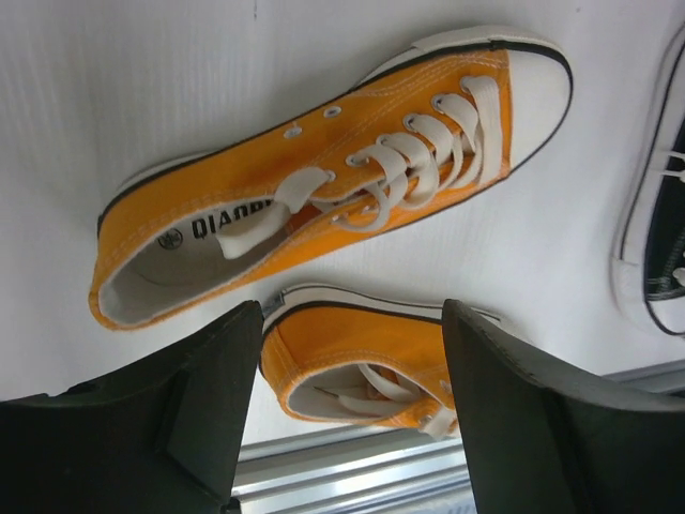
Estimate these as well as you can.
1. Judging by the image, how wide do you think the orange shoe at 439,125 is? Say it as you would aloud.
six centimetres
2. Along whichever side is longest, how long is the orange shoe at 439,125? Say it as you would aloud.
twenty-three centimetres
